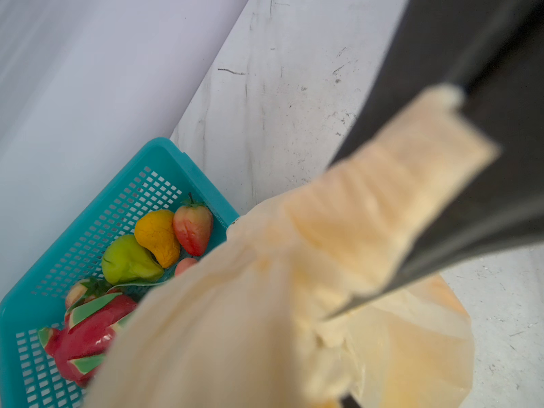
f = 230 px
The spot at pixel 372,26 appears at a camera distance of 40.6 centimetres.
The image puts the spot at pixel 138,257 at a depth of 33.2 centimetres.
A straight line from the spot at pixel 138,257 to the spot at pixel 309,96 would be 36.9 centimetres long.
The spot at pixel 88,253 is at a depth of 33.5 centimetres.
The spot at pixel 149,26 has a depth from the camera of 36.4 centimetres.
The spot at pixel 502,347 appears at a camera distance of 25.4 centimetres.
From the lens, the spot at pixel 309,96 is about 39.6 centimetres away.
